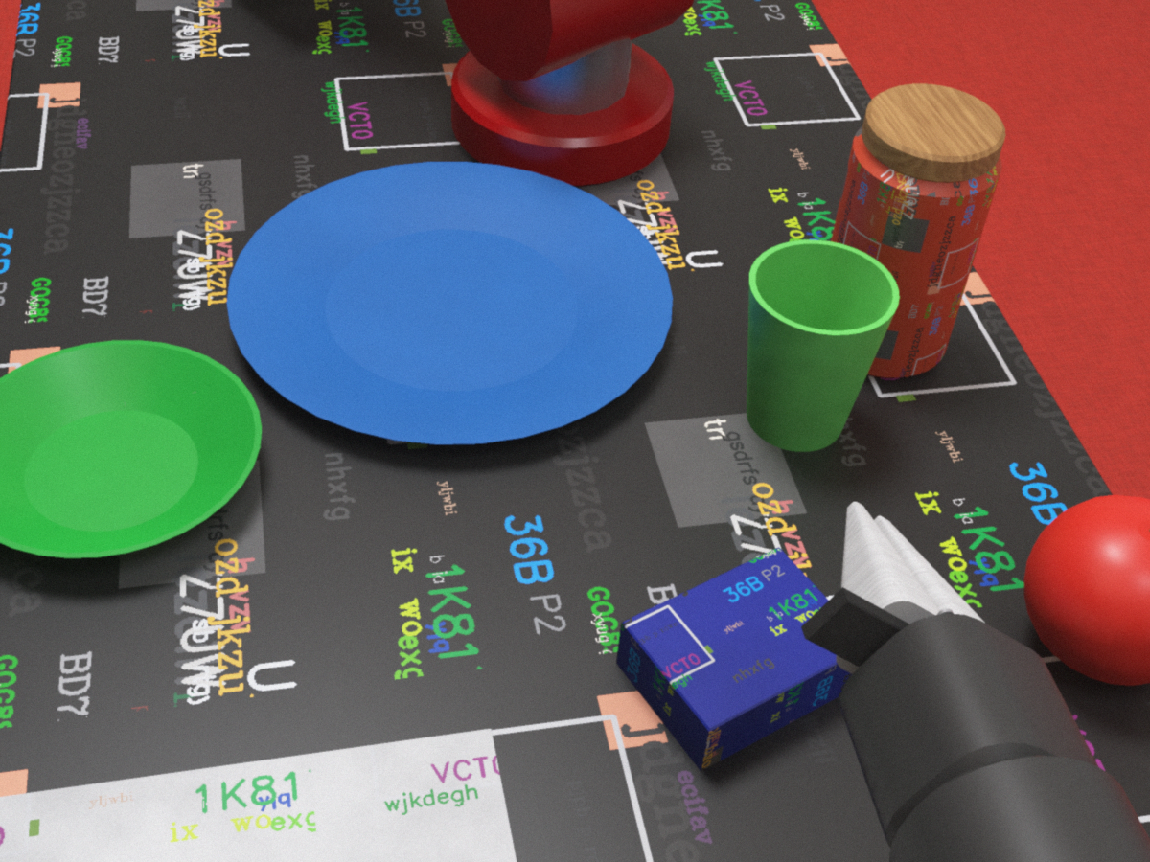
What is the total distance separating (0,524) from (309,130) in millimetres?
363

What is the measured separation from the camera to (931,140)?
2.297 ft

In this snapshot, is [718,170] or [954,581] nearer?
[954,581]

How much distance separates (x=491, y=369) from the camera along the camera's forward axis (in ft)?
2.536

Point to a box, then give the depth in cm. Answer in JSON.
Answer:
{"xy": [731, 658], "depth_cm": 61.5}

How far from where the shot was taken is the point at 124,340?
74.5 cm

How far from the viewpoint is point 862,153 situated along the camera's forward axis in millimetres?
721

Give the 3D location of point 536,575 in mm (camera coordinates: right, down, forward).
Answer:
(-18, 66, 681)

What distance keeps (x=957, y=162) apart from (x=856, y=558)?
29.6 centimetres

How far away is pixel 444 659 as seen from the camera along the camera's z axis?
0.644 m

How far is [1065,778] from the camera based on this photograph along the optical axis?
0.366 metres

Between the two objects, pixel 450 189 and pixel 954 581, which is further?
pixel 450 189

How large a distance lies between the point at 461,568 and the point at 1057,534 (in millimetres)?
264

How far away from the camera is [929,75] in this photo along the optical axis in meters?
2.194

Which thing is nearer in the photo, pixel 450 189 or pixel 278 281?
pixel 278 281

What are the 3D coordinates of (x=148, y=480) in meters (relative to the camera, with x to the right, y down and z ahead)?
(-0.203, 0.023, 0.704)

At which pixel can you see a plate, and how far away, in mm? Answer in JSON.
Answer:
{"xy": [449, 303], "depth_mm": 809}

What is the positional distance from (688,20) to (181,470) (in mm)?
537

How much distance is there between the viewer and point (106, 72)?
3.157 feet
